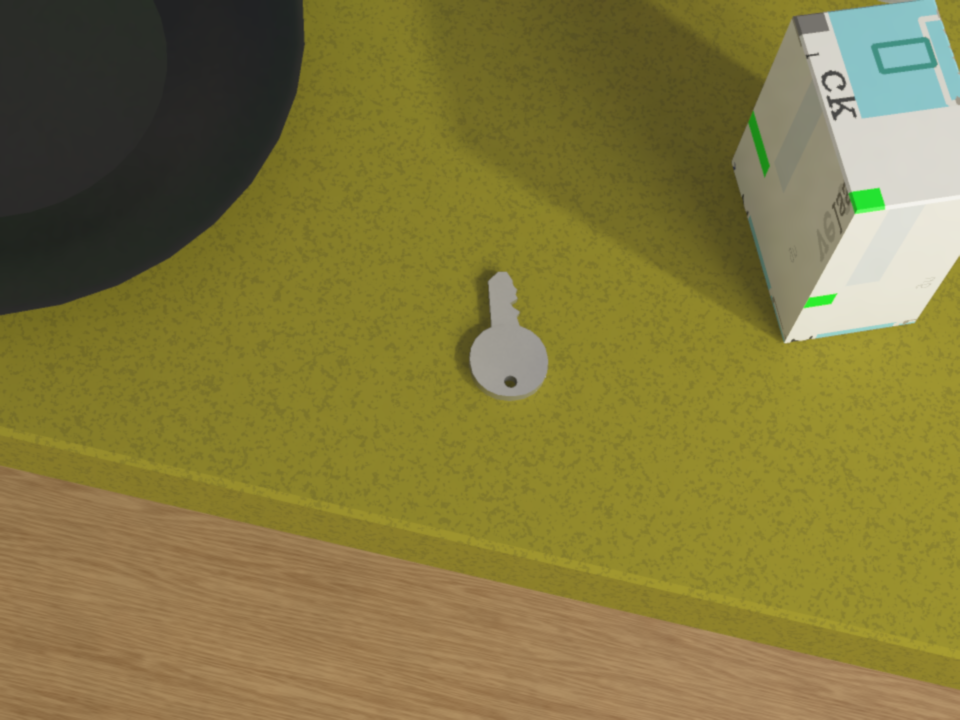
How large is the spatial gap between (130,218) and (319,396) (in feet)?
0.255

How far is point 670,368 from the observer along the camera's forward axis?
0.668 metres

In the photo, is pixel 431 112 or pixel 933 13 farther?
pixel 431 112

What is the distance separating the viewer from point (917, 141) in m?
0.609

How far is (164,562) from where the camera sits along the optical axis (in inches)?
63.56

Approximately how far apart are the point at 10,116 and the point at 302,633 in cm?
96.7

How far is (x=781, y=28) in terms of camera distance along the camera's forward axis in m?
0.723

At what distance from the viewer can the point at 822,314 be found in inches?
25.98

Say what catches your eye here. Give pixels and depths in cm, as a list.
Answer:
- key (507, 348): 66.1 cm

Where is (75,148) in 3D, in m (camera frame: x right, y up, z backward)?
(-0.124, 0.065, -0.674)

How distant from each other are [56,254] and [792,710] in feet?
3.519

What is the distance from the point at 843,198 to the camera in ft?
1.984

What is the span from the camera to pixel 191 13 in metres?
0.693

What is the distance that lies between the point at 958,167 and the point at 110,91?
0.261 m

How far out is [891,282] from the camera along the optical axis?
64.8 cm

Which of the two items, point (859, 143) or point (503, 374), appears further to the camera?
point (503, 374)

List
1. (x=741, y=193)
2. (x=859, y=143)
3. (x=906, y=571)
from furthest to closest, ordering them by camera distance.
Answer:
(x=741, y=193) → (x=906, y=571) → (x=859, y=143)

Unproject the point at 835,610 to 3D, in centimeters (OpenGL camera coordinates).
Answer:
(10.4, -7.3, -64.2)
